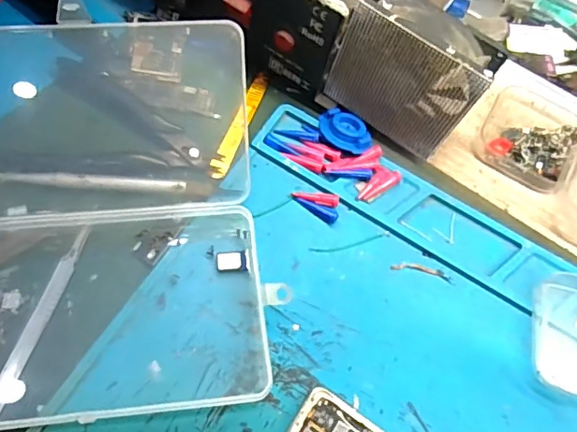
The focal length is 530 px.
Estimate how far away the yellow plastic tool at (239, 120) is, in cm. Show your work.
Opposite edges: (265, 75), (213, 178)
True size parallel to the image plane ≈ 7.4 cm
Size in pixels = √((265 − 213)² + (178 − 75)²) = 115 px
Depth = focal length × true size ÷ size in pixels = 530 × 7.4 ÷ 115 = 34.1 cm
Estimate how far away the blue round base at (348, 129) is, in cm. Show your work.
Opposite edges: (318, 118), (372, 145)
True size parallel to the image plane ≈ 3.8 cm
Size in pixels = √((372 − 318)² + (145 − 118)²) = 60 px
Depth = focal length × true size ÷ size in pixels = 530 × 3.8 ÷ 60 = 33.6 cm
